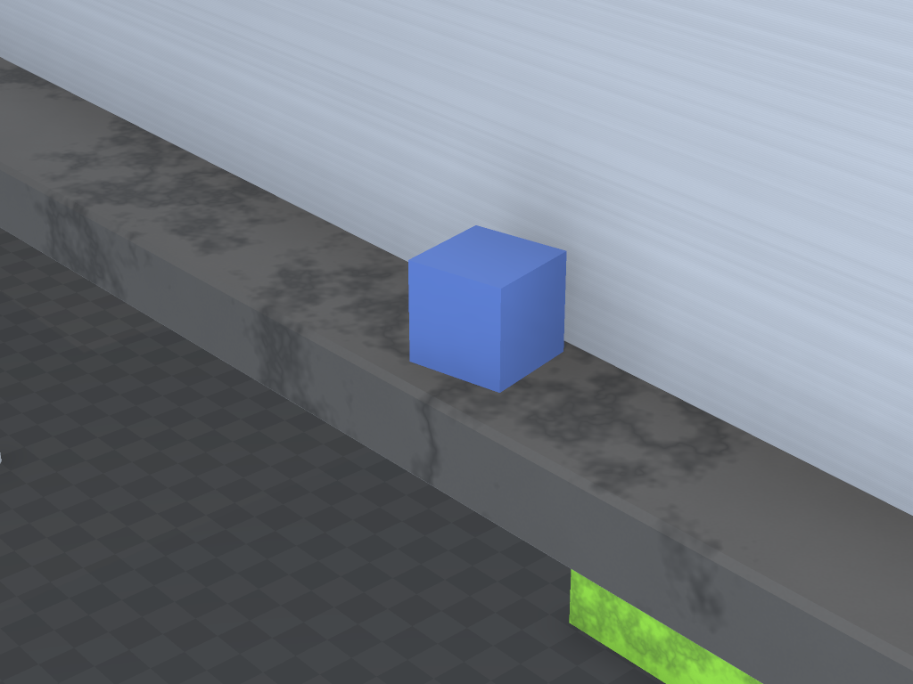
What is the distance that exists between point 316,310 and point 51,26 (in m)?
0.266

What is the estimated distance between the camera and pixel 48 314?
7.443ft

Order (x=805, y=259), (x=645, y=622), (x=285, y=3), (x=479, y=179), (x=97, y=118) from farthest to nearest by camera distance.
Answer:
(x=645, y=622), (x=97, y=118), (x=285, y=3), (x=479, y=179), (x=805, y=259)

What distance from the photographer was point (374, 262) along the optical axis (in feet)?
1.802

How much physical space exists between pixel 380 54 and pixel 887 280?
20.1cm

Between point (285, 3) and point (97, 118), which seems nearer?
point (285, 3)

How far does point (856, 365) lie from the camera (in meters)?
0.409

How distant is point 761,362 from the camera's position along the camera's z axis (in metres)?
0.434

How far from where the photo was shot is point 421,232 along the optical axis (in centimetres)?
53.8

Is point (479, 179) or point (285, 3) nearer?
point (479, 179)

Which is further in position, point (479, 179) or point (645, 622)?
point (645, 622)

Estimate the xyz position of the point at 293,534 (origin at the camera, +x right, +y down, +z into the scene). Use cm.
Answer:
(-17.6, 20.8, 177.5)

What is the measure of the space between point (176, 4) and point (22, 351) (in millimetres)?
1623

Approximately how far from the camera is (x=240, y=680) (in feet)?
5.089

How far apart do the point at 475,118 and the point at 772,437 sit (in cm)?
13.6

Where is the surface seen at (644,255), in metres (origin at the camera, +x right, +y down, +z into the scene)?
(0.052, -0.024, 0.458)

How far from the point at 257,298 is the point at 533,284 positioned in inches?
4.06

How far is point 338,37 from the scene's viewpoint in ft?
1.782

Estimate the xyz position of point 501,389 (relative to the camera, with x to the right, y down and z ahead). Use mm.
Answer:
(13, 14, 467)

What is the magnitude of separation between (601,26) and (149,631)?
1.280m

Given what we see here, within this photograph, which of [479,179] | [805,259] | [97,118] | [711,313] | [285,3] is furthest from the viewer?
[97,118]

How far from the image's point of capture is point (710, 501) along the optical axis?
415 millimetres

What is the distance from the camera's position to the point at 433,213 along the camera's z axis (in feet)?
1.738
